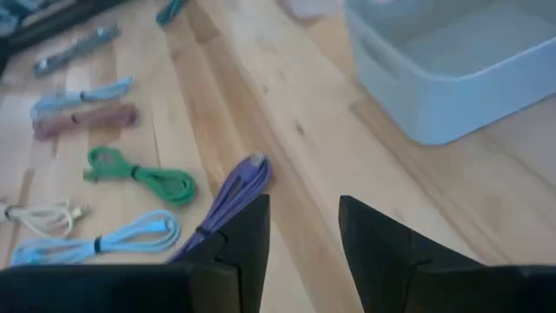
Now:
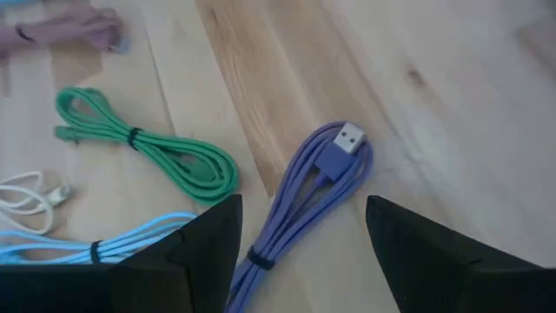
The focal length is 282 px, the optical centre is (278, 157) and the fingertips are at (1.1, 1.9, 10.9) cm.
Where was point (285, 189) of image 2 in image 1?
[222, 191]
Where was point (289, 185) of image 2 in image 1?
[224, 189]
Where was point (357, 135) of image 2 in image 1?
[260, 155]
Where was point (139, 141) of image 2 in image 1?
[138, 172]
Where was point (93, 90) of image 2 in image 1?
[113, 147]
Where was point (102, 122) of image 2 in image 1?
[116, 164]
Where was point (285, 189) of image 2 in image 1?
[222, 192]
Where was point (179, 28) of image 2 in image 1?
[172, 111]
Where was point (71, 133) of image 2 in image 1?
[94, 172]
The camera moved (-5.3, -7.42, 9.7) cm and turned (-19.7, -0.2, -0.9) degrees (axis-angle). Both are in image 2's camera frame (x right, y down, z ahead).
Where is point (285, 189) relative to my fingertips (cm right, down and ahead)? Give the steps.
In image 1: (222, 191)
Lens distortion: small
Corrected for the turn = (222, 191) rotated by (19.7, 0.2, 0.9) degrees = (222, 92)
Parallax in y = 92 - 189 = -97 px
Pixels from centre = 92 - 157 = -65 px
Depth = (focal length * move down - pixels from centre * move ahead) / parallax = (282 * (-7.42) - (-65) * 9.7) / (-97) = (-2092.44 - (-630.5)) / (-97) = -1461.94 / (-97) = 15.1 cm
Right of the camera = (x - centre x) * depth / focal length = (285 - 278) * 15.1 / 282 = 0.4 cm
Down from the camera = (y - centre y) * depth / focal length = (189 - 157) * 15.1 / 282 = 1.7 cm
From the fingertips = (right, down, depth) - fingertips = (0.4, 1.7, 15.1) - (1.1, 1.9, 10.9) = (-0.7, -0.2, 4.2) cm
Between the fingers? no
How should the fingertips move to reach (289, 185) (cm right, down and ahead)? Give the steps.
In image 1: (224, 189)
Lens distortion: small
Corrected for the turn = (224, 189) rotated by (19.7, 0.2, 0.9) degrees = (224, 90)
Parallax in y = 90 - 185 = -95 px
Pixels from centre = 90 - 157 = -67 px
Depth = (focal length * move down - pixels from centre * move ahead) / parallax = (282 * (-7.42) - (-67) * 9.7) / (-95) = (-2092.44 - (-649.9)) / (-95) = -1442.54 / (-95) = 15.2 cm
Right of the camera = (x - centre x) * depth / focal length = (289 - 278) * 15.2 / 282 = 0.6 cm
Down from the camera = (y - centre y) * depth / focal length = (185 - 157) * 15.2 / 282 = 1.5 cm
From the fingertips = (right, down, depth) - fingertips = (0.6, 1.5, 15.2) - (1.1, 1.9, 10.9) = (-0.5, -0.4, 4.3) cm
Between the fingers? no
